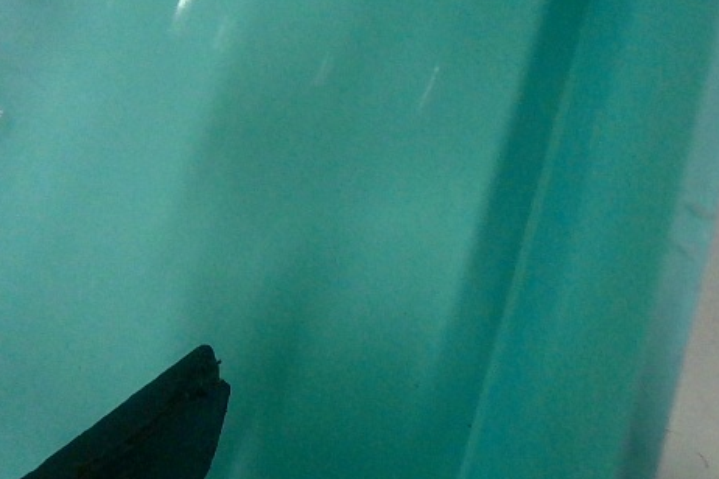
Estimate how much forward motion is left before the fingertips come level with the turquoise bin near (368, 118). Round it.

The turquoise bin near (368, 118) lies ahead of the gripper tips, along the gripper axis, by 8 cm.

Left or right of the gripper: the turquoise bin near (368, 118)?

For alignment with the turquoise bin near (368, 118), the direction of travel is left.

